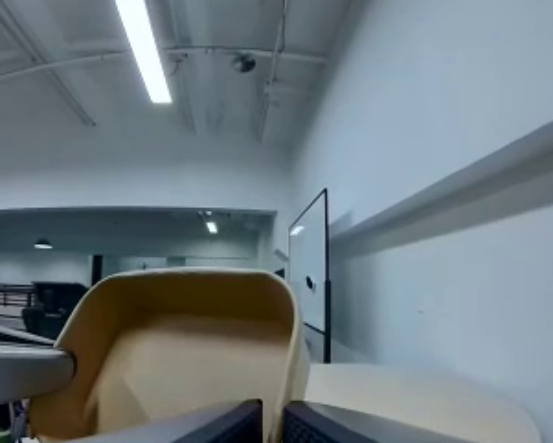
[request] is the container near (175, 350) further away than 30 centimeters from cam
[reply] nope
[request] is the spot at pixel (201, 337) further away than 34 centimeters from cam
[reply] nope
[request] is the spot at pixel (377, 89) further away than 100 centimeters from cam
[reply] yep
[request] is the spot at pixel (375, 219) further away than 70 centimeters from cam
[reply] yep
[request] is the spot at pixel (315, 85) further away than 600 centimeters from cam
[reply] nope
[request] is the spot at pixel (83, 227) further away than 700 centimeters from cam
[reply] nope
